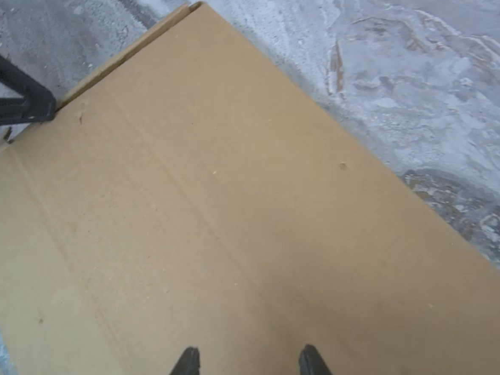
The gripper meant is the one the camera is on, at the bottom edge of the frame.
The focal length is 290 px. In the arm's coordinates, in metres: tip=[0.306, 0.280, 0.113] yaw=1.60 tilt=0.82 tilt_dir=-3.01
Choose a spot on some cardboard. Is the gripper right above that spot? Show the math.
Cardboard: pixel (179, 218)
Going straight down, the gripper lands at: (256, 345)
Offset right in the picture: about -0.042 m
Offset up in the picture: about 0.060 m
Picture right, in the arm's axes = (cos(yaw), sin(yaw)) = (cos(1.60), sin(1.60)) = (-0.029, 1.000)
Picture up, in the arm's axes = (-sin(yaw), cos(yaw)) = (-1.000, -0.029)
Move = offset right * picture right + offset up * picture up = -0.042 * (-0.029, 1.000) + 0.060 * (-1.000, -0.029) = (-0.059, -0.044) m
Target = tip + move = (0.306, 0.280) + (-0.059, -0.044) = (0.247, 0.236) m
Length of the move = sqrt((-0.059)^2 + (-0.044)^2) = 0.074 m
Lined up (within 0.02 m)? 0.074 >= 0.02, so no
